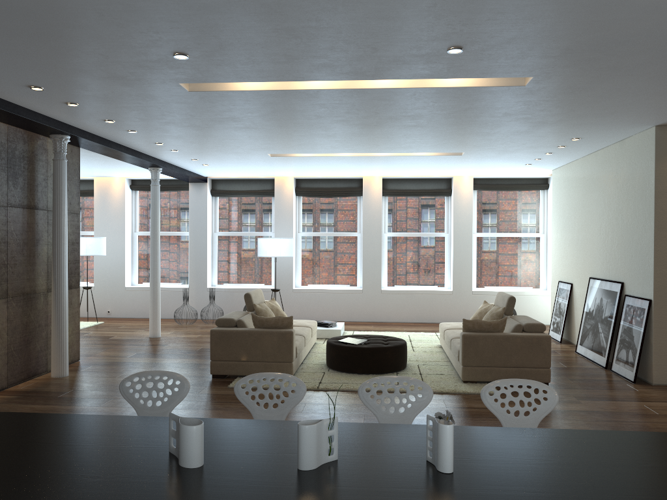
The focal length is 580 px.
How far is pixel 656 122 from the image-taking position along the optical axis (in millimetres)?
6496

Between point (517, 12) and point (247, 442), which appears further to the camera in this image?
point (517, 12)

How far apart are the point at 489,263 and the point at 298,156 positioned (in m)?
5.11

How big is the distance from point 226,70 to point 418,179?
312 inches

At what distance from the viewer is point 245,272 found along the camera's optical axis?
40.9ft

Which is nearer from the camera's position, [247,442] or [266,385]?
[247,442]

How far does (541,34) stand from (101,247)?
383 inches

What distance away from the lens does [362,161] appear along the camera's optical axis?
9695 millimetres

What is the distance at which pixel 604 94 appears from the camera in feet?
17.3

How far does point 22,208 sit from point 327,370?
4.08 m

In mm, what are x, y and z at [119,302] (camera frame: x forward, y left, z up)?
(12373, 4583, -1123)

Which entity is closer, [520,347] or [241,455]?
[241,455]

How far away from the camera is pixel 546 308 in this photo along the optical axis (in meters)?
11.6

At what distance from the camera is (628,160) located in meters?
7.36

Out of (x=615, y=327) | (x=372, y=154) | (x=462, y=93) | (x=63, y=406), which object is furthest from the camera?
(x=372, y=154)

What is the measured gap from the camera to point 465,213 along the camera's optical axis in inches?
463

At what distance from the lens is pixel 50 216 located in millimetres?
7156

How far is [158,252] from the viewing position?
9869mm

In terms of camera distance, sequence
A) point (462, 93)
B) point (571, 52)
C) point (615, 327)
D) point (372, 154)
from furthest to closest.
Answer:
1. point (372, 154)
2. point (615, 327)
3. point (462, 93)
4. point (571, 52)

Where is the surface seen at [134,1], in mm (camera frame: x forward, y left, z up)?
(3313, 1141, 1425)

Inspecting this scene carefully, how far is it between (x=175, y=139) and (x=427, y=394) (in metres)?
5.63

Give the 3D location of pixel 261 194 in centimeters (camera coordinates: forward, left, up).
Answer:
(1232, 153, 119)

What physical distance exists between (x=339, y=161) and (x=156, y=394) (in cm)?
507
